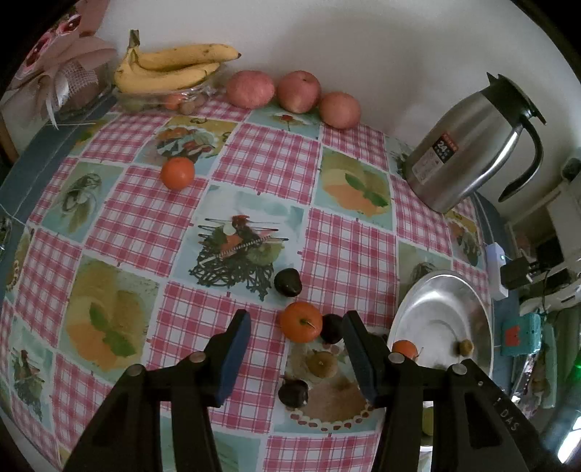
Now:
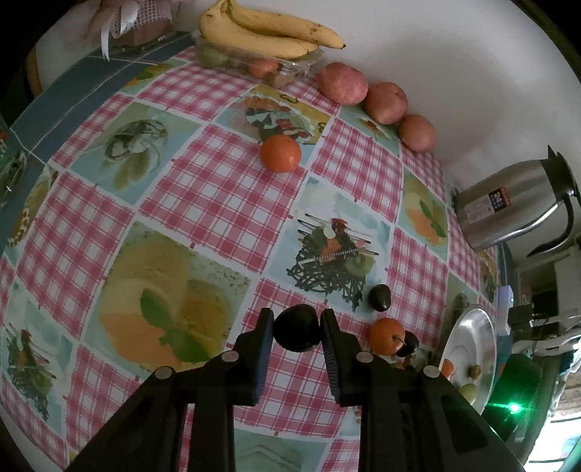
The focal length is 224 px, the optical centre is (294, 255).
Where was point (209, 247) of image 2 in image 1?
[129, 264]
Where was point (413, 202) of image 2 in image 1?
[334, 178]
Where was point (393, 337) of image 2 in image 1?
[300, 321]
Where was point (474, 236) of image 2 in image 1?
[432, 198]
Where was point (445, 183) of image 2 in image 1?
[387, 151]
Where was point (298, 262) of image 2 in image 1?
[199, 262]
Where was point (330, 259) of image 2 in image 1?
[230, 253]
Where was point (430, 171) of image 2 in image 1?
[363, 143]
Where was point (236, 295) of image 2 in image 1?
[149, 298]
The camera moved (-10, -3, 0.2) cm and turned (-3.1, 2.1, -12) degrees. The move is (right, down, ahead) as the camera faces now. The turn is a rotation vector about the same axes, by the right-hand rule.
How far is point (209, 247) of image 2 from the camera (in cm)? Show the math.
In image 1: (129, 264)
Lens distortion: too large to triangulate
Depth by eye ≈ 16.9 cm
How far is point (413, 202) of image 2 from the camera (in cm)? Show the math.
In image 1: (334, 178)
Lens distortion: too large to triangulate
Depth by eye ≈ 27.5 cm
